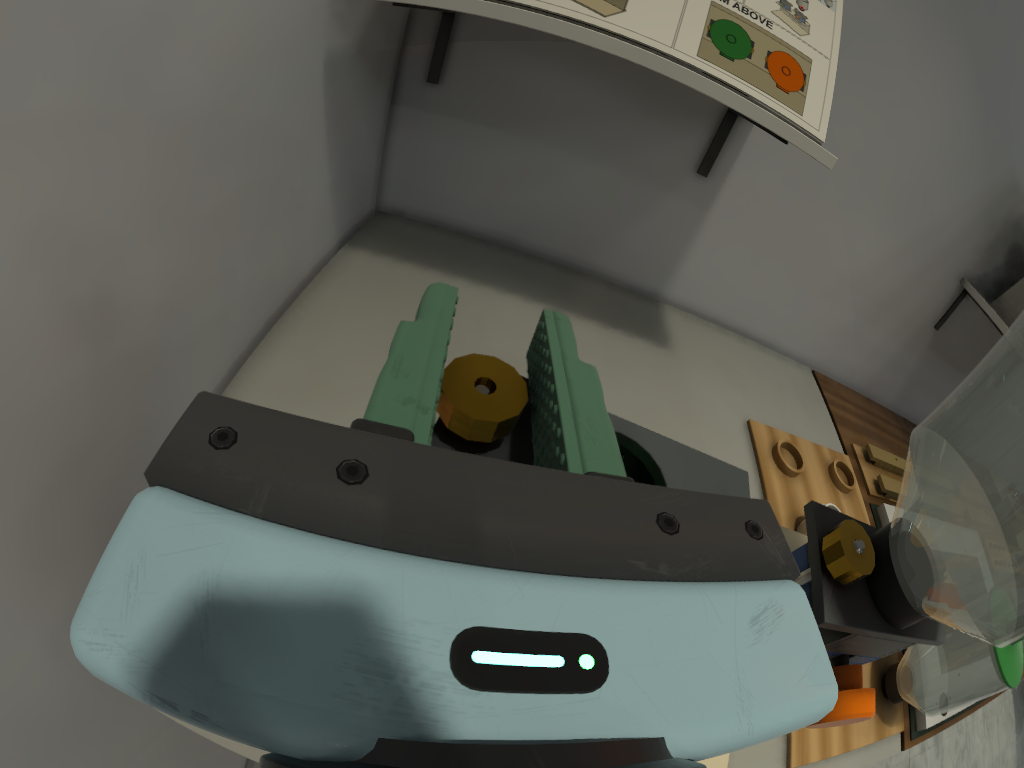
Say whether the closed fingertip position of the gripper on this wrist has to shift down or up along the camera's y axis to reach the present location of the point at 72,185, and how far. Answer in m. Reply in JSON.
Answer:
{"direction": "up", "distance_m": 0.079}

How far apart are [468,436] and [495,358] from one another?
0.03 m

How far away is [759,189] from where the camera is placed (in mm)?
503

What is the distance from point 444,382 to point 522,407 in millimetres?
23

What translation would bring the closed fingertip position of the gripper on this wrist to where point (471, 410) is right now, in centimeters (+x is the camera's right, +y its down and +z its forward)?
(-0.5, 2.9, -3.3)

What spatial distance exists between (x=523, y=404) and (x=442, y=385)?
2.4 centimetres

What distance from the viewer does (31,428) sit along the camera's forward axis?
0.13 metres

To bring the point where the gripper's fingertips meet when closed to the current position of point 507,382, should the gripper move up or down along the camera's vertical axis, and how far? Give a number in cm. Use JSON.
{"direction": "down", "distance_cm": 2.1}

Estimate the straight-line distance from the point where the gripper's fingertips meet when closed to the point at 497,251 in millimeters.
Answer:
495

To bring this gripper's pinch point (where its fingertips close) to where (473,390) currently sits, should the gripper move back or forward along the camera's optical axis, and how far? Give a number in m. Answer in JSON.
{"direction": "back", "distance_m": 0.028}

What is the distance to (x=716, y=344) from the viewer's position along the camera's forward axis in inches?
24.50

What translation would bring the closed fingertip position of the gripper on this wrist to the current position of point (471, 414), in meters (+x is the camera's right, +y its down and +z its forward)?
(-0.005, 0.030, -0.034)

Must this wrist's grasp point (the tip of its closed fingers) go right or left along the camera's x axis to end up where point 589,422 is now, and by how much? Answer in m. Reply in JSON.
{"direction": "right", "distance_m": 0.025}

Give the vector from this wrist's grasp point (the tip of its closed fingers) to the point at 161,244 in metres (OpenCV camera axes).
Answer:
(-0.227, -0.071, 0.063)

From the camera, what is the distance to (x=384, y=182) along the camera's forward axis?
0.59 meters

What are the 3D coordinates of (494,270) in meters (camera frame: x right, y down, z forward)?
(-0.024, -0.154, 0.579)

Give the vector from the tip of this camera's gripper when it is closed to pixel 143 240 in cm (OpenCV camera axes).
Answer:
(-22.6, -6.9, 4.5)

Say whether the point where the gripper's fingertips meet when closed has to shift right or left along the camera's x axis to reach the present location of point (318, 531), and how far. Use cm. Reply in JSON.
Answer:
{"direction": "left", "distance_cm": 1.8}

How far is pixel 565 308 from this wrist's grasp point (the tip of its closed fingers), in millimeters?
427

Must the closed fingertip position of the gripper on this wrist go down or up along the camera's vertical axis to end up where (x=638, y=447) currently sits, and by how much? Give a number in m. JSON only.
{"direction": "down", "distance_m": 0.045}
